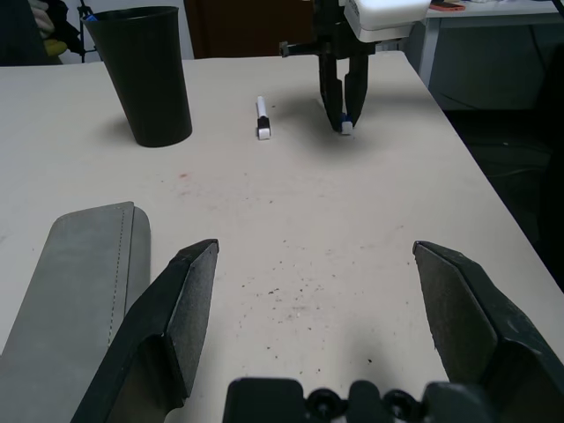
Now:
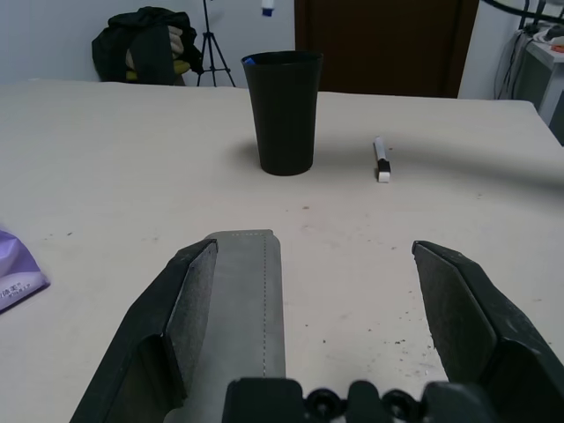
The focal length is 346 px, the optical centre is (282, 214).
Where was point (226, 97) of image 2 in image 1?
[96, 72]
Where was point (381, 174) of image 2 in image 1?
[260, 131]
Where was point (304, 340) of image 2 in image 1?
hidden
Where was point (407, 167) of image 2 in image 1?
[288, 122]
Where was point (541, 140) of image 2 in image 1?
[411, 84]
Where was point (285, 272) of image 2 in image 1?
[157, 244]
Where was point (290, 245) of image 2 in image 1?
[163, 216]
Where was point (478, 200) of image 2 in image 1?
[354, 145]
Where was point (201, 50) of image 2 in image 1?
[78, 28]
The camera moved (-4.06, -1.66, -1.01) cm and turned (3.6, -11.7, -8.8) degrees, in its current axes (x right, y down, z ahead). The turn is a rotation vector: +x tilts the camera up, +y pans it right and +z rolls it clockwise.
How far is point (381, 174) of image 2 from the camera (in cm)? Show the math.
Same point in image 1: (260, 131)
Lens distortion: small
Corrected for the turn = (260, 131) rotated by (-3.6, 11.7, 8.8) degrees = (342, 156)
Shift in x = 342 − 381 = -39 px
Pixels from centre = 342 − 282 = 60 px
Depth = (focal length × move right − pixels from centre × move ahead) / shift = (346 × (-4.06) − 60 × (-1.01)) / (-39) = (-1404.76 − (-60.6)) / (-39) = -1344.16 / (-39) = 34.5 cm
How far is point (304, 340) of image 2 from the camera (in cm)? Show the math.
Same point in image 1: hidden, so can't triangulate
Depth ≈ 20.0 cm
